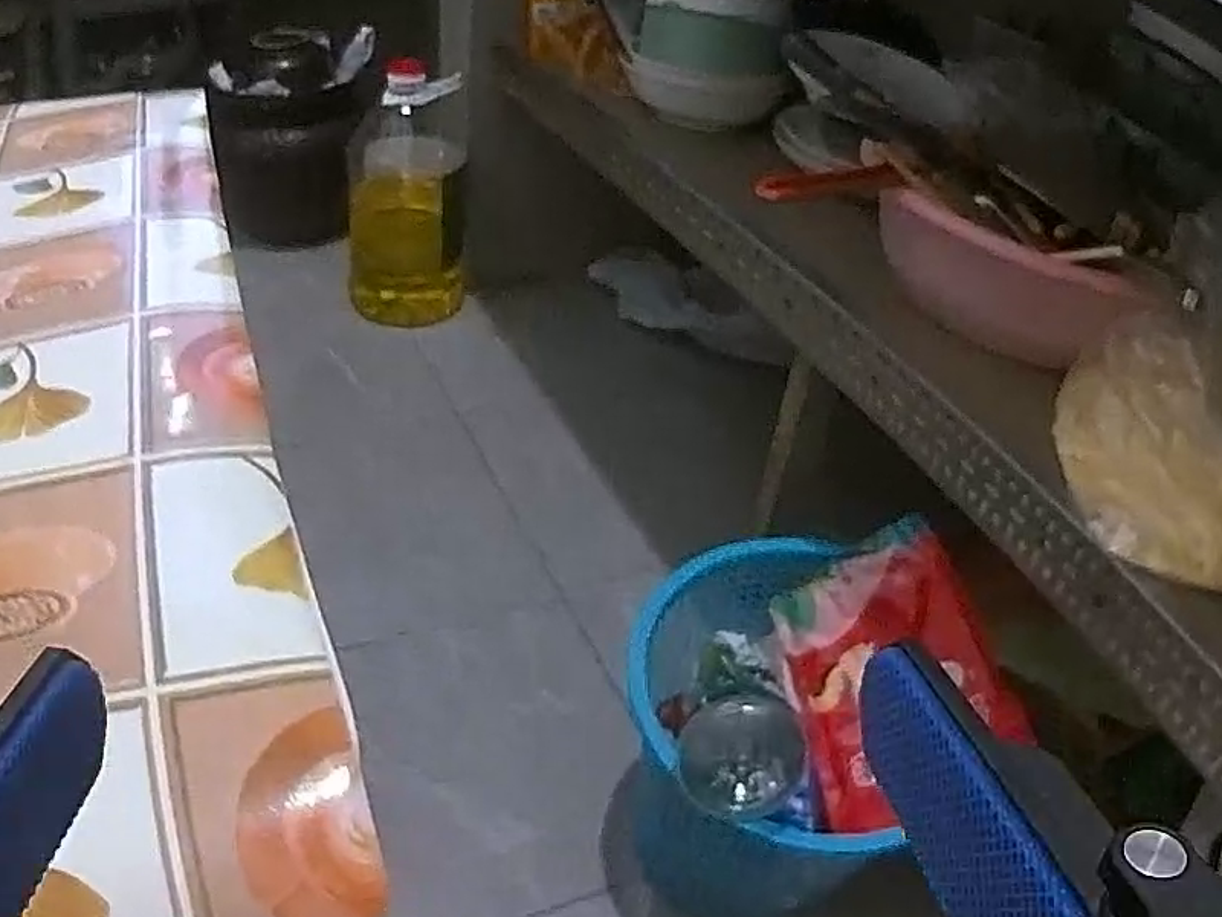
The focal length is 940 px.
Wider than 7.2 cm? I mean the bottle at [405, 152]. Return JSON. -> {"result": true}
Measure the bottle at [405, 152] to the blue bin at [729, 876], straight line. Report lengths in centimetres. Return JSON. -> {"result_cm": 90.7}
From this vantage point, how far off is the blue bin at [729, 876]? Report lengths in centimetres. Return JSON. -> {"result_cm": 53.6}
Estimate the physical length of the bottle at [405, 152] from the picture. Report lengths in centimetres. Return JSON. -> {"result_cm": 35.0}
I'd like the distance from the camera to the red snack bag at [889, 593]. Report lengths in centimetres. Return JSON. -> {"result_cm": 58.5}
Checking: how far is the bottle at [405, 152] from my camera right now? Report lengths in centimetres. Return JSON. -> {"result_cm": 114.7}
